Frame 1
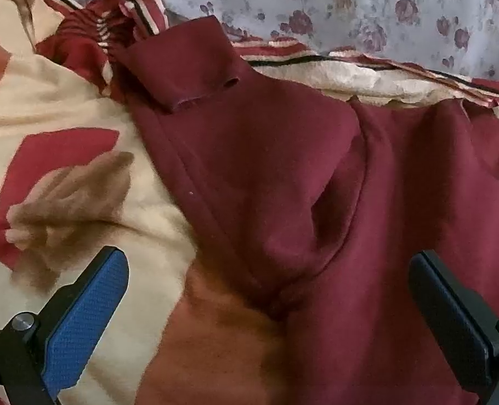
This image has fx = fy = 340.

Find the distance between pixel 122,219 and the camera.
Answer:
192 mm
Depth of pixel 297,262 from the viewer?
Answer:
158 mm
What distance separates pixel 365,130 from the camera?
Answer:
224 mm
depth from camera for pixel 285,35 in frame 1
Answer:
309 mm
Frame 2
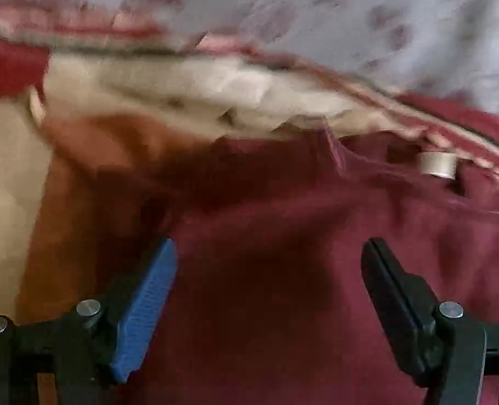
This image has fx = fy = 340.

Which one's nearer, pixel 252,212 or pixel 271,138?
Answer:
pixel 252,212
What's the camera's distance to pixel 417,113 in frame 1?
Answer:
258 mm
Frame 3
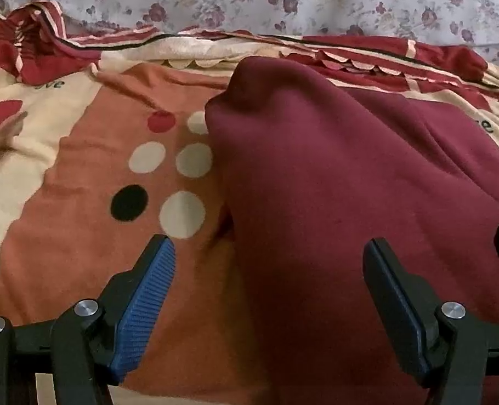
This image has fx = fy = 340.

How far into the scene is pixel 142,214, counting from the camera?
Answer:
224 mm
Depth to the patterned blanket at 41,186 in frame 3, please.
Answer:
237 mm
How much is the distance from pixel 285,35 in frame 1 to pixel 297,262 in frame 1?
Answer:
248 mm
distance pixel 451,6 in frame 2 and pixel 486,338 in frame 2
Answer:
248 mm
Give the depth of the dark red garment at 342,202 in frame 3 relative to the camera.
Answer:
161 mm
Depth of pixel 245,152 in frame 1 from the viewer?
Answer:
214 mm
